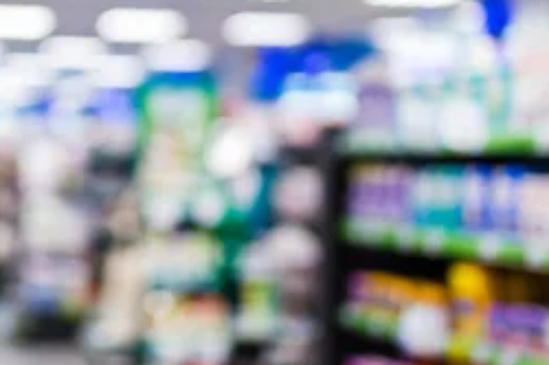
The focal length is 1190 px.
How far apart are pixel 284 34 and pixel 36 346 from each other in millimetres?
7651

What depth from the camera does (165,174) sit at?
7523mm

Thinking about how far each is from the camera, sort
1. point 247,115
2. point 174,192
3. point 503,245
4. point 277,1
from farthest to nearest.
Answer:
point 277,1, point 247,115, point 174,192, point 503,245

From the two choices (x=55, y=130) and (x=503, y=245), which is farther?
(x=55, y=130)

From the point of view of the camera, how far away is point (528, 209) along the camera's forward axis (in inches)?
140

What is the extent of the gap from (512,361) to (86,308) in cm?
849

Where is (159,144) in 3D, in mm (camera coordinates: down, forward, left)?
(-247, 7637, 739)

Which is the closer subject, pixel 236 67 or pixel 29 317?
pixel 29 317

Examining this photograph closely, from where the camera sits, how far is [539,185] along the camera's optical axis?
11.7ft

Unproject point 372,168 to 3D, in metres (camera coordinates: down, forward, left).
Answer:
(-0.05, 4.60, -0.37)

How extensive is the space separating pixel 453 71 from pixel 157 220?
11.8 ft

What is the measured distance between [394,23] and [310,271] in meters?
12.3

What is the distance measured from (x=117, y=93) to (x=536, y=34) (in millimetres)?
20832

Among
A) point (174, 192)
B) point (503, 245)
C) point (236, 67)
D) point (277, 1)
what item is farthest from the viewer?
point (236, 67)

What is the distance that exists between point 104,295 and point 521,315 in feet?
18.4

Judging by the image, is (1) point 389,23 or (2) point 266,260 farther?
(1) point 389,23

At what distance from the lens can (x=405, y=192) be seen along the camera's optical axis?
422 centimetres

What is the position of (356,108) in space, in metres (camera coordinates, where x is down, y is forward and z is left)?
(-0.28, 4.60, -0.31)

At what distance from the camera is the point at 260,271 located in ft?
24.8

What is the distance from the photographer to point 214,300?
7.49 m

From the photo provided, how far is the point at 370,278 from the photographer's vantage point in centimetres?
447

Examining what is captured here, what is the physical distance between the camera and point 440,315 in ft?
13.1

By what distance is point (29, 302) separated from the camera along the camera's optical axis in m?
11.5
